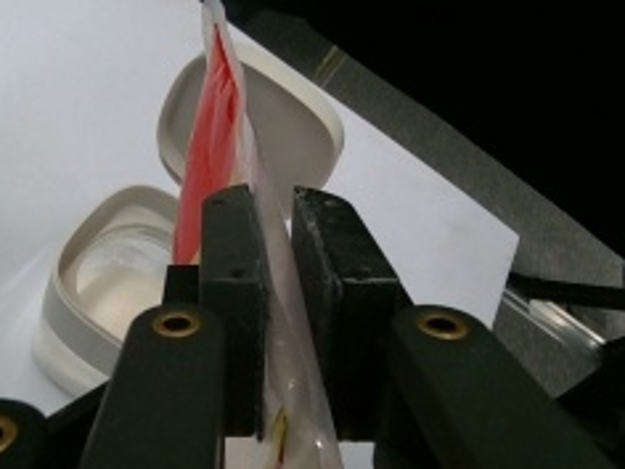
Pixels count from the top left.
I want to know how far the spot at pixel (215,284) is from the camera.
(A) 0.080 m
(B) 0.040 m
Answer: A
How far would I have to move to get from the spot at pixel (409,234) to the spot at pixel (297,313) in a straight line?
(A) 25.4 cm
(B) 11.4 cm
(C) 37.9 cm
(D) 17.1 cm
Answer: C
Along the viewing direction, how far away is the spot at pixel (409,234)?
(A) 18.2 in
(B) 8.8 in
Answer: A
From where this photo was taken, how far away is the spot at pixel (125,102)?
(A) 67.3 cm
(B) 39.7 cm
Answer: B
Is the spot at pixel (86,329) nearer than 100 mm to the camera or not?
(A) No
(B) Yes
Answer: A
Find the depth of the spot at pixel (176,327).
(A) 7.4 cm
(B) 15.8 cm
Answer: A
